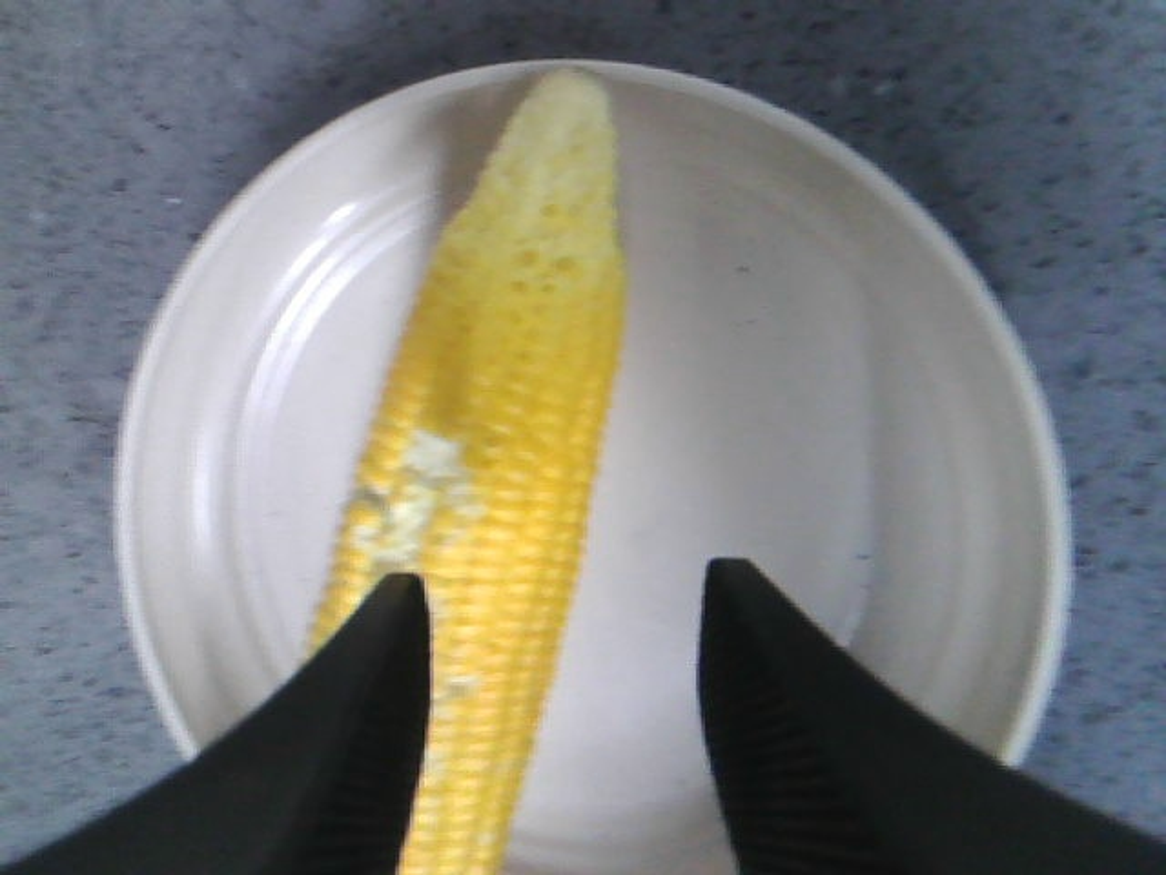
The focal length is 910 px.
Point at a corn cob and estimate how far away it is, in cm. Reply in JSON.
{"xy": [500, 454], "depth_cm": 16.3}
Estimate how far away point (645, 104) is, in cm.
16.4
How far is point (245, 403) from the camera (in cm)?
20.1
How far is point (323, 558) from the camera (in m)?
0.21
